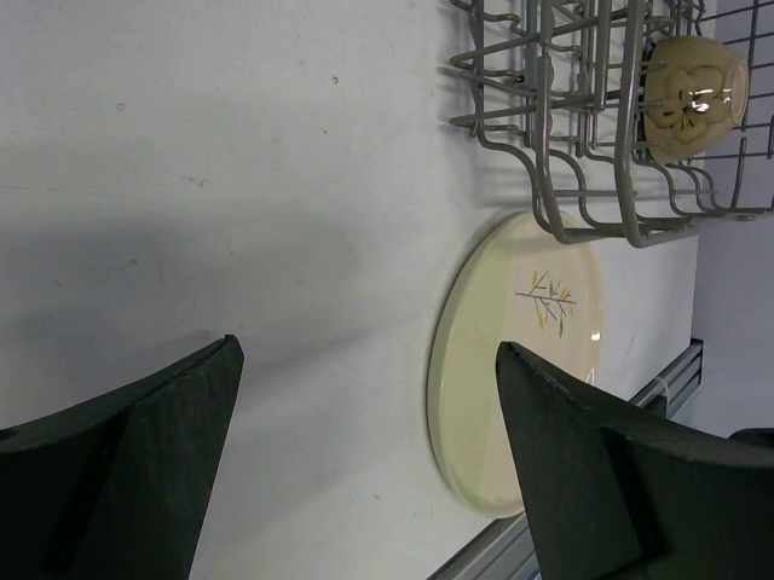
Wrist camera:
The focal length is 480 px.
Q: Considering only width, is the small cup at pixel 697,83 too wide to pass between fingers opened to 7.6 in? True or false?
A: False
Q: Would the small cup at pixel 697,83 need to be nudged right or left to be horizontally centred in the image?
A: Left
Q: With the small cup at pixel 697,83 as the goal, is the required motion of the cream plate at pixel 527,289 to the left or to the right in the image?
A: Right
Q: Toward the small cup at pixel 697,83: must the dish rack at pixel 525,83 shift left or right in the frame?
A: Right
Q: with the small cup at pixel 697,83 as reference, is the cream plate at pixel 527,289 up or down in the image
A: Down
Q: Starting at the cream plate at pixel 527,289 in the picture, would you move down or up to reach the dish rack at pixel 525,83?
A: Up
